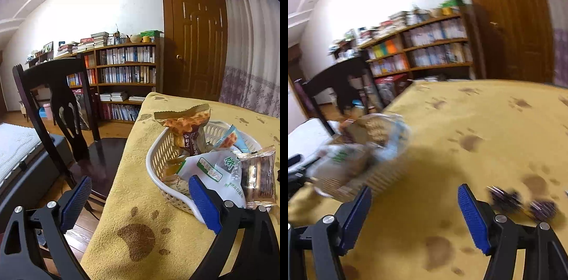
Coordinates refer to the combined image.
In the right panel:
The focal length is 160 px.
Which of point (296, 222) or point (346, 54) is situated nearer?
point (296, 222)

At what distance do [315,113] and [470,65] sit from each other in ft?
4.673

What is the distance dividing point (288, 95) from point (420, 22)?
3.354m

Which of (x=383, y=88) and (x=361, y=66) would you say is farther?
(x=383, y=88)

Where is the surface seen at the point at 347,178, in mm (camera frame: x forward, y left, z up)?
(171, 95, -46)

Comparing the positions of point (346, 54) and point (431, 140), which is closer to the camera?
point (431, 140)

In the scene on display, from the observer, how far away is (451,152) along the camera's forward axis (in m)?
0.285

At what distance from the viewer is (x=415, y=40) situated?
159.9 cm

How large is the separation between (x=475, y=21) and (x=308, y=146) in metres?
2.126

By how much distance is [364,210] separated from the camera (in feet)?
0.309

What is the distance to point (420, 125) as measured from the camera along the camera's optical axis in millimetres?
367

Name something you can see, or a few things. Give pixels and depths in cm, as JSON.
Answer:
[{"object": "basket", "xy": [385, 177], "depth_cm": 20.3}]

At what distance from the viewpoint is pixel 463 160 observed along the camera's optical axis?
0.861 ft

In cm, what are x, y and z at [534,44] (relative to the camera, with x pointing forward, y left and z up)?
(111.4, -106.0, 93.3)

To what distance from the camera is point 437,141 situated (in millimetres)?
315

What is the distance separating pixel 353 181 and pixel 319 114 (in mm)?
620

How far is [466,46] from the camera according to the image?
136.8 centimetres

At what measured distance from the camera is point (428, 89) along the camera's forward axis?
51.5cm
